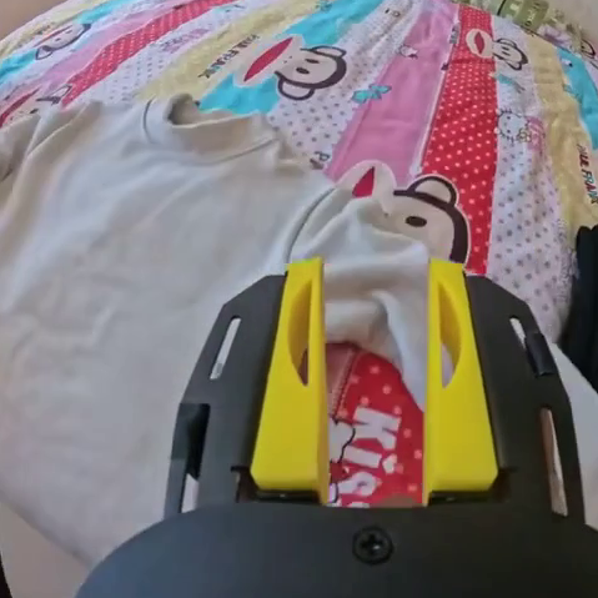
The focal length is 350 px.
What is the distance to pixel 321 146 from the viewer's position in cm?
44.2

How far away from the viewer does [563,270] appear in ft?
1.151

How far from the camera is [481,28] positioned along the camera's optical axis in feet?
2.342

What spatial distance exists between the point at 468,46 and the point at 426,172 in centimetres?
54.3

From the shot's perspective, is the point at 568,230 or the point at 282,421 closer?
the point at 282,421

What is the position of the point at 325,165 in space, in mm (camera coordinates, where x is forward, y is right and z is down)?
(425, 29, -168)

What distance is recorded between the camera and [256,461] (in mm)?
67

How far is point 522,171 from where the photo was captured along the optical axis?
0.417 m

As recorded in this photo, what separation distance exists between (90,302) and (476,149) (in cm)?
52.4

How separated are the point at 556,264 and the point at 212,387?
436mm

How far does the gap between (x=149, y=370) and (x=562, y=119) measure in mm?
810

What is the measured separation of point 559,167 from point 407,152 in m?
0.276

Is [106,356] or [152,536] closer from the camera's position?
[152,536]

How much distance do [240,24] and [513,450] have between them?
83.0 centimetres

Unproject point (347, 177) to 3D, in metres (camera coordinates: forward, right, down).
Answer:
(0.415, 0.057, -0.149)

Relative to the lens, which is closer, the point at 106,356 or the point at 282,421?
the point at 282,421

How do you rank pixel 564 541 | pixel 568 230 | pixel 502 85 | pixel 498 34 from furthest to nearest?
pixel 498 34
pixel 502 85
pixel 568 230
pixel 564 541

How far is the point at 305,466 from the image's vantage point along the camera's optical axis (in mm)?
64

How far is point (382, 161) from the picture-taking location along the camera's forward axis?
431 mm

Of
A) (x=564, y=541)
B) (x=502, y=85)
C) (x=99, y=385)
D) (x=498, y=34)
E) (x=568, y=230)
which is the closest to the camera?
(x=564, y=541)

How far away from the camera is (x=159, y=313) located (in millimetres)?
315

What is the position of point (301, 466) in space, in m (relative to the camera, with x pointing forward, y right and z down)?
(0.065, -0.001, 0.032)

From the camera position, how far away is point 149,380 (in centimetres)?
28.9
